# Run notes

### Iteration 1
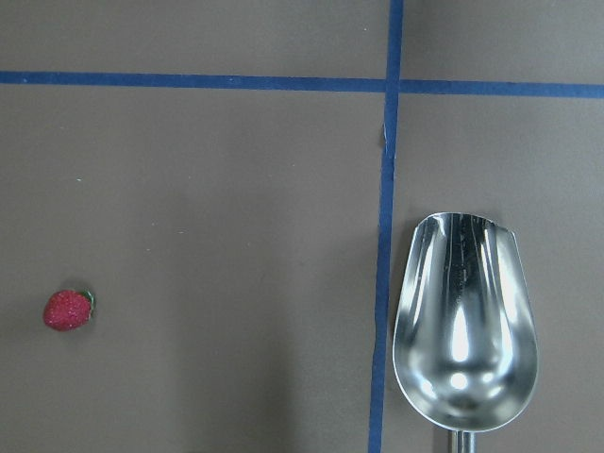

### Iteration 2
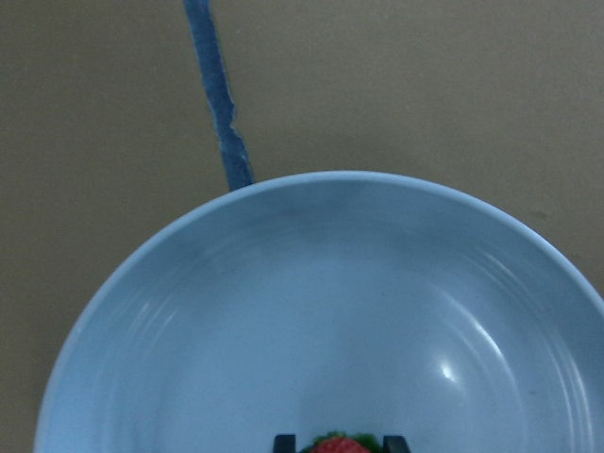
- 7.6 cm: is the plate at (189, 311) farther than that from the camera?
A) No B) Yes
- B
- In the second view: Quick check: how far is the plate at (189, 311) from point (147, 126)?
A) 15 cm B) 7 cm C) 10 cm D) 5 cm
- B
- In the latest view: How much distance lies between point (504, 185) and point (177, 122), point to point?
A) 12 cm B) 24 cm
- A
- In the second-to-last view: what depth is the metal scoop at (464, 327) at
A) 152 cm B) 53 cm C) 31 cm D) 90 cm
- C
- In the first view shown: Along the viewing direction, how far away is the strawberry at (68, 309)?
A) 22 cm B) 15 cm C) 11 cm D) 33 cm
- D
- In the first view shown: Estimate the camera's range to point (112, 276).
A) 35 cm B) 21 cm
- A
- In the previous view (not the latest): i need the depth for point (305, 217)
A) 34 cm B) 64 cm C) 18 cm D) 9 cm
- A
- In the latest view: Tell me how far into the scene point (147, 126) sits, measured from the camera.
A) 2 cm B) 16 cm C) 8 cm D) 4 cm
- B
